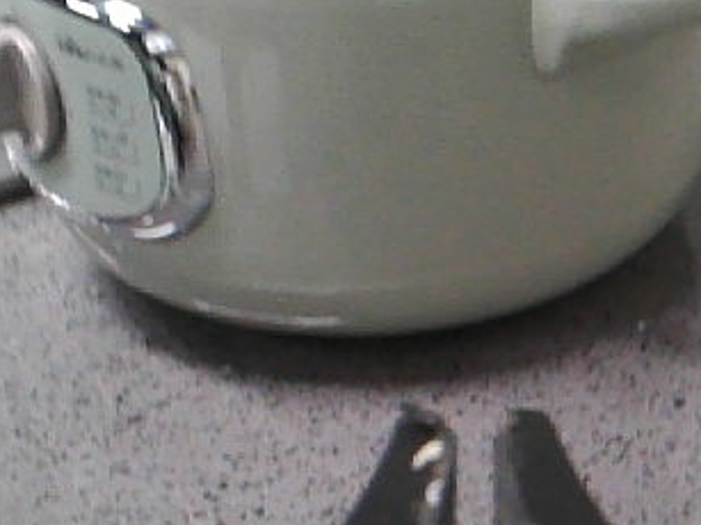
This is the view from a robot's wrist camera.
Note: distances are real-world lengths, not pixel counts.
direct distance point x=311, y=49–point x=42, y=281 - 16.8 centimeters
point-to-point distance point x=286, y=71–point x=131, y=491 - 12.2 centimeters
point x=42, y=281/point x=409, y=188 farther from lens - point x=42, y=281
point x=131, y=491 depth - 31.7 centimeters
